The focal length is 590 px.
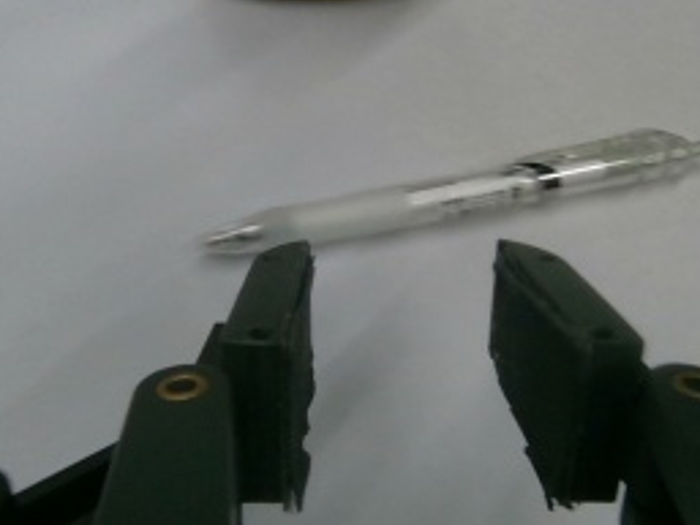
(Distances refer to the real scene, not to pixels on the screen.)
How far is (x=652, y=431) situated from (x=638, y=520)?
0.038ft

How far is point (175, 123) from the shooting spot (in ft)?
0.570

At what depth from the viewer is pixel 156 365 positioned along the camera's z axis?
13.8 centimetres

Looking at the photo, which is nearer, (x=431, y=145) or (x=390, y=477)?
(x=390, y=477)

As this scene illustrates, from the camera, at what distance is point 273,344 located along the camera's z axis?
7.3 cm

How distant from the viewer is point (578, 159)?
17.5 centimetres

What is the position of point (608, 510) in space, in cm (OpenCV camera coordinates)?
(5.6, 5.4, 12.9)

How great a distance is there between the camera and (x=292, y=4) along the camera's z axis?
20.3 centimetres

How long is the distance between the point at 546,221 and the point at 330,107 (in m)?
0.072

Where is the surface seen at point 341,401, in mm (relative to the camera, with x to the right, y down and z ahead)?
(-2, 32, 138)

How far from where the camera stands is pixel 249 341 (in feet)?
0.239

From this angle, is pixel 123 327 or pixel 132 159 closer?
pixel 123 327

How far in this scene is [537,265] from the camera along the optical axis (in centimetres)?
9.2

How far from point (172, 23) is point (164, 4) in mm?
10

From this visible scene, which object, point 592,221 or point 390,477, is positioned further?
point 592,221

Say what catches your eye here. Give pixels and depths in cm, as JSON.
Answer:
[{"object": "pen", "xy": [464, 191], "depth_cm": 16.3}]

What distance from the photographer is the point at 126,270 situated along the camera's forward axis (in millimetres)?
150

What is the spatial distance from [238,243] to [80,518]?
0.310 feet
